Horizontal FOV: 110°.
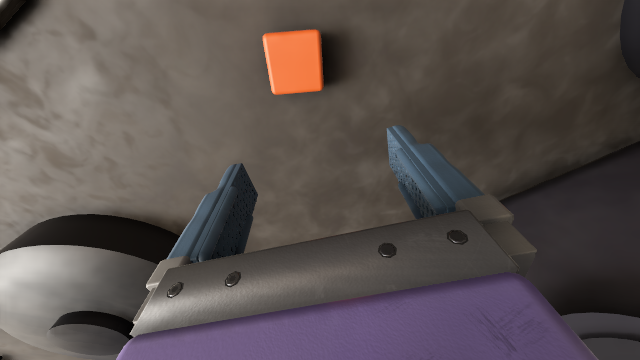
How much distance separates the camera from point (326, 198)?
0.984 feet

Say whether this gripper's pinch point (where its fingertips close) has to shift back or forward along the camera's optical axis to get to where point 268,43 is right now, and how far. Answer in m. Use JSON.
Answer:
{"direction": "forward", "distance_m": 0.024}

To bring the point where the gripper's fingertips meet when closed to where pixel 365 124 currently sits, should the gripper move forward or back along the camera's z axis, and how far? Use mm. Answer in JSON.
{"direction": "forward", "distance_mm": 94}

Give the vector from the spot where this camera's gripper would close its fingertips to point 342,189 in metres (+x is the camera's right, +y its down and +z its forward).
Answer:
(0.031, 0.023, 0.141)

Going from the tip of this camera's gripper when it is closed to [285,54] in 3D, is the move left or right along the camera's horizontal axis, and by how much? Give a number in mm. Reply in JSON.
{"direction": "left", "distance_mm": 26}

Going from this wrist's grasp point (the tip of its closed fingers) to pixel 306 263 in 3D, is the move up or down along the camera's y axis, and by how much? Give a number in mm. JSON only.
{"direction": "down", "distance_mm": 34}

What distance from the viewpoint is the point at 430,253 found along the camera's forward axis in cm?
5.6

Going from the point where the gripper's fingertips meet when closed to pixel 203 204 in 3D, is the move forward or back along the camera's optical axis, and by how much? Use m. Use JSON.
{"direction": "back", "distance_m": 0.036}

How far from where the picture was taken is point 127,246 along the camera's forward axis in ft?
0.88

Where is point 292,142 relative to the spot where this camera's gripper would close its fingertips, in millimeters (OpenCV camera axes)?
(-29, -31, 99)

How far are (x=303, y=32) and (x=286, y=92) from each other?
0.05 m

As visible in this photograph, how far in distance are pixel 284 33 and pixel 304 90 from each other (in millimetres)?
44

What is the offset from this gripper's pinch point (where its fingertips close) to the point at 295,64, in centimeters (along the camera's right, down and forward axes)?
(-1.8, -8.4, 3.3)

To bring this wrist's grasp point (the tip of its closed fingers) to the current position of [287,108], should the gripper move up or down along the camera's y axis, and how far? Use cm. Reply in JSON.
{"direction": "up", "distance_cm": 6.2}

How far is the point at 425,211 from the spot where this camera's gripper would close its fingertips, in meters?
0.07

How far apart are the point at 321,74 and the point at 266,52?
0.154 feet

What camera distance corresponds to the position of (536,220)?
265 mm

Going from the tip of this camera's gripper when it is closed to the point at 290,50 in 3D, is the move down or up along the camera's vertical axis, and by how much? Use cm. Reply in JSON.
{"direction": "up", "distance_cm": 9.2}

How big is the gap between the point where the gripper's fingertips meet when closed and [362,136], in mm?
119

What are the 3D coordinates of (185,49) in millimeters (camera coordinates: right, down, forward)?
(-116, -113, 197)
